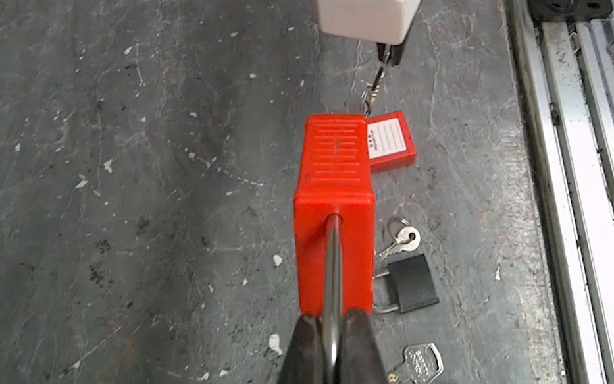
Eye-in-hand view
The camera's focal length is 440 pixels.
The distance from the camera to the surface at (327,154) comes out to thirteen centimetres.
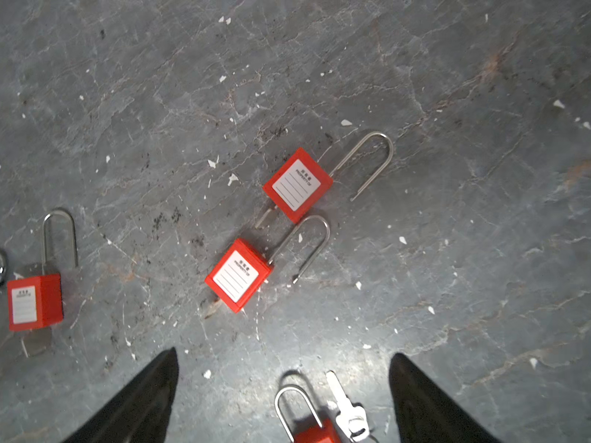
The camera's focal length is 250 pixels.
The distance from the camera to the surface at (434,422) comes out to seven centimetres.
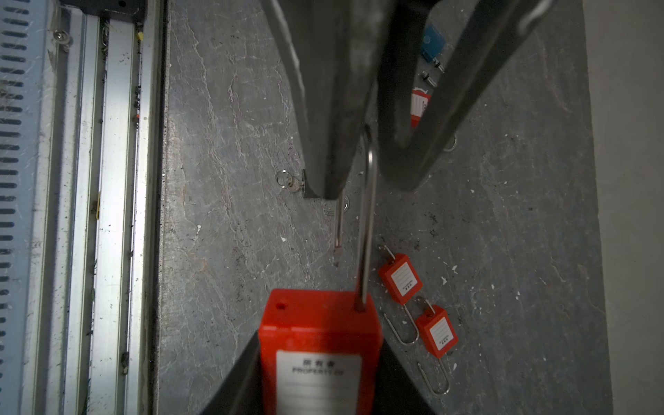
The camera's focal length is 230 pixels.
The distance from the camera to the surface at (51,207) comes out to twenty-two centimetres.
